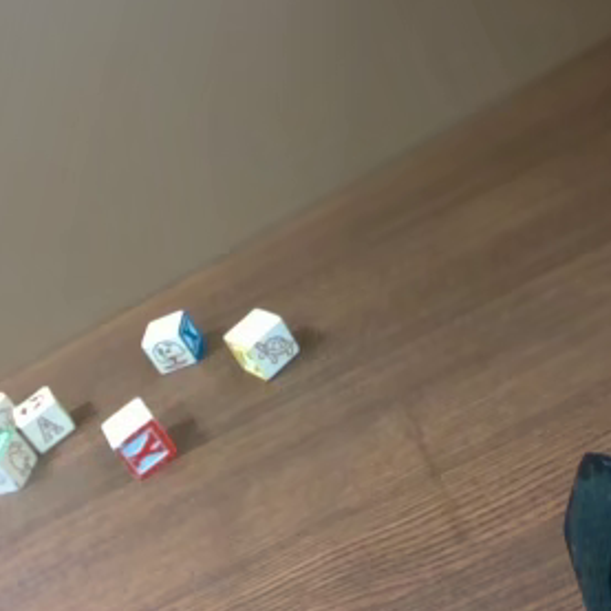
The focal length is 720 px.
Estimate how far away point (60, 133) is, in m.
0.596
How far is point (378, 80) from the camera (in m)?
0.616
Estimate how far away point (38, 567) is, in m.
0.412
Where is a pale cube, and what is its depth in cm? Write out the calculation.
Position in the image: (40, 415)
Edge pixels: (26, 399), (59, 441)
Span in pixels = √((59 − 26)² + (441 − 399)²) = 53 px
Actual span ≈ 3.9 cm
Distance = focal length × actual span / span in pixels = 720 × 3.9 / 53 = 53.0 cm
